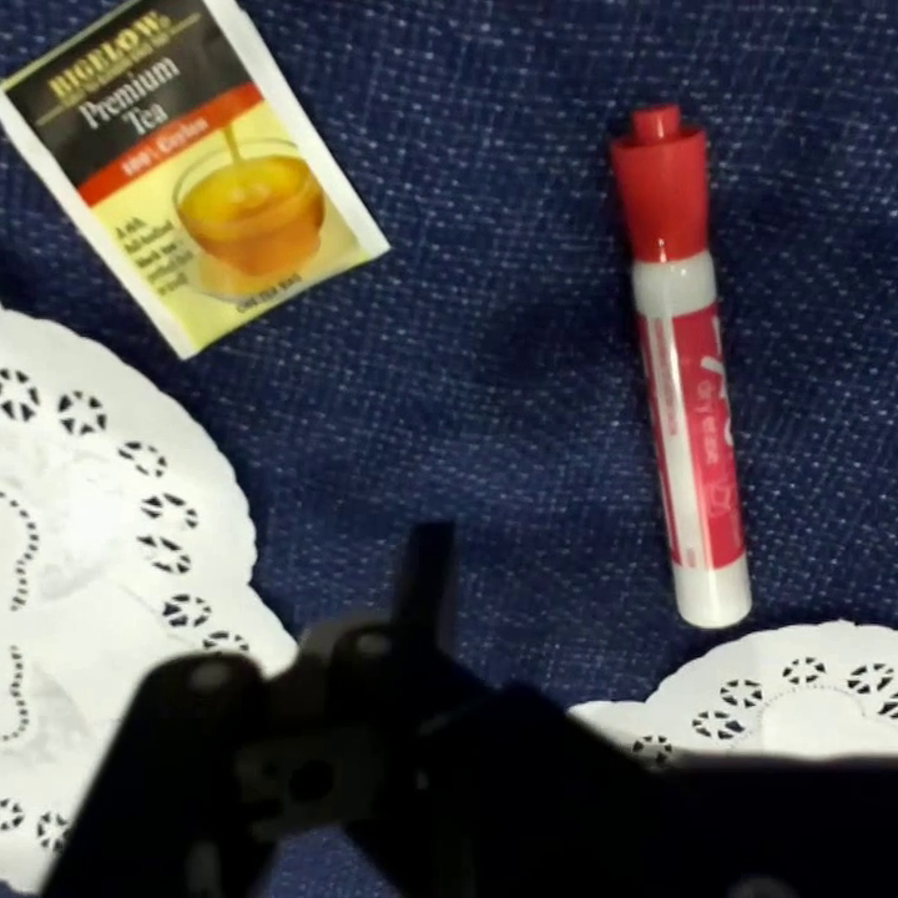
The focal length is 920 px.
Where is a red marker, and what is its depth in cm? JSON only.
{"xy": [656, 157], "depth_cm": 16.4}
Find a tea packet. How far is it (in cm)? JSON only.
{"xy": [152, 116], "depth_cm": 17.6}
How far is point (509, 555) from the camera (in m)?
0.224
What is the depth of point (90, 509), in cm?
22.0
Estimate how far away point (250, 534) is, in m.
0.218
